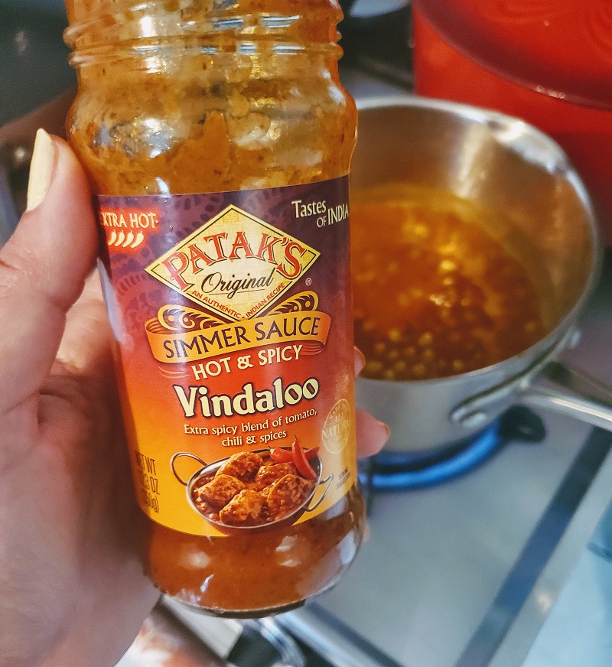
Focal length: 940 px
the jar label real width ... 0.076 m
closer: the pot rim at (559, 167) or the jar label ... The jar label
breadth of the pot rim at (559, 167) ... 0.142 m
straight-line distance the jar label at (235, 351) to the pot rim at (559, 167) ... 0.238 m
